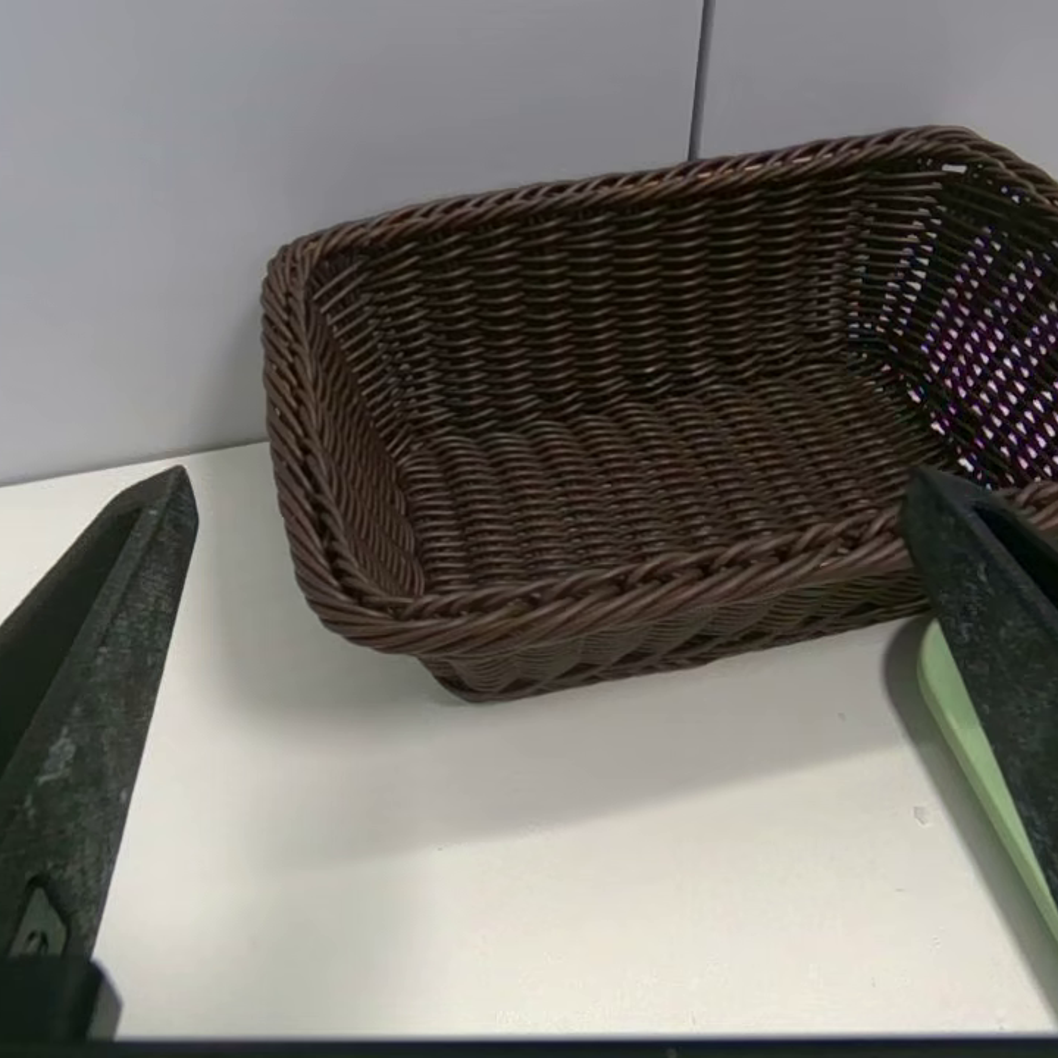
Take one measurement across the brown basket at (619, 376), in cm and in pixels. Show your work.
True span ≈ 18.8 cm
Edge pixels: (728, 159), (814, 635)
Span in the image = √((814 - 728)² + (635 - 159)²) = 484 px
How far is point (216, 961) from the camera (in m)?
0.291
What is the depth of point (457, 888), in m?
0.301
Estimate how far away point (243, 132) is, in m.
0.342
